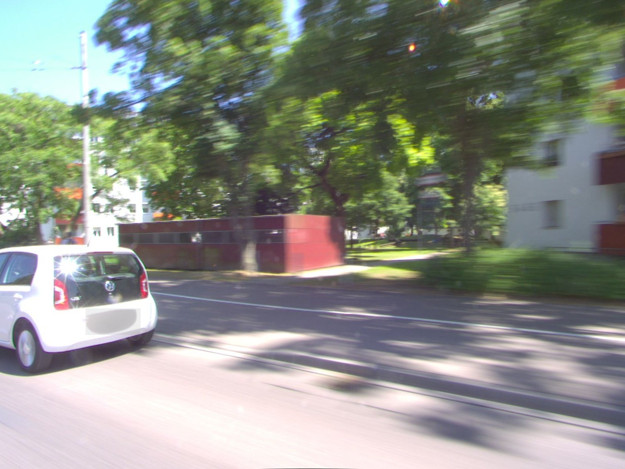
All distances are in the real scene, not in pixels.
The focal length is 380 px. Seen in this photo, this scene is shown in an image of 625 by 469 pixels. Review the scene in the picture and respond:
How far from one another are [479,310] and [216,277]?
861 centimetres

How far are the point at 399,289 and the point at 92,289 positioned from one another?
7.16 m

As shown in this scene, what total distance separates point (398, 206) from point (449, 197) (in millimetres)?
4951

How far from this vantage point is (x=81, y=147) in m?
18.6

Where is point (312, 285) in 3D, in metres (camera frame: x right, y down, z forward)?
(0.00, 1.40, 10.85)

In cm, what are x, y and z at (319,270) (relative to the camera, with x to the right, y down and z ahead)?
(30, 150, 1668)

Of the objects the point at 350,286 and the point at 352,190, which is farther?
the point at 352,190

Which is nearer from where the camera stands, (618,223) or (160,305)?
(160,305)

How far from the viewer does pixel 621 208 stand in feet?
51.2

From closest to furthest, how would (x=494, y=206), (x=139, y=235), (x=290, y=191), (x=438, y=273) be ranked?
(x=438, y=273) < (x=139, y=235) < (x=290, y=191) < (x=494, y=206)

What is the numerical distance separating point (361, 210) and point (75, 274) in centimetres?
3157

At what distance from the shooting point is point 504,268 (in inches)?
331

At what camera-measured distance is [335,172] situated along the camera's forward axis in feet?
83.9

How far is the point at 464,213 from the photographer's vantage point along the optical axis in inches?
370

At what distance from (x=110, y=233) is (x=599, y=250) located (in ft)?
152

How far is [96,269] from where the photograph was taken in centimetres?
555

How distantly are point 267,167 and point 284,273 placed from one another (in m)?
4.57

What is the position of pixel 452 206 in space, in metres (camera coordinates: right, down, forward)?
(14.63, -2.80, 40.47)

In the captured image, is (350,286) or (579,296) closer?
(579,296)

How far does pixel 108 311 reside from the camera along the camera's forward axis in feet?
14.3

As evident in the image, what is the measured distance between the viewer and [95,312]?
428cm

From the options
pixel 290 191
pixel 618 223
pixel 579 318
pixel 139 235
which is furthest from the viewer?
pixel 290 191

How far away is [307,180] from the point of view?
96.7 ft
